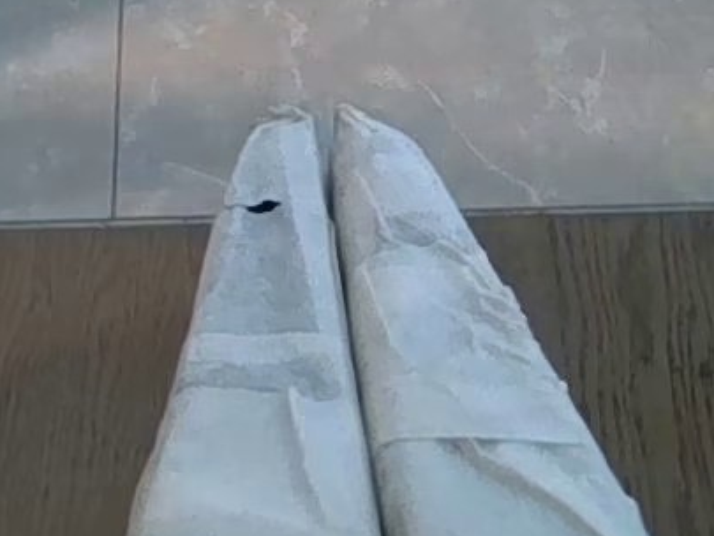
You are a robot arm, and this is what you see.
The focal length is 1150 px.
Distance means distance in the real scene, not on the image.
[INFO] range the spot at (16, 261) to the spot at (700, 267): 48.2 cm
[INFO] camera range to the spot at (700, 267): 84.3 cm
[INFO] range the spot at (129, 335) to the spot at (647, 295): 36.0 cm
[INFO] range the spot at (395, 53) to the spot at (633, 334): 27.8 cm
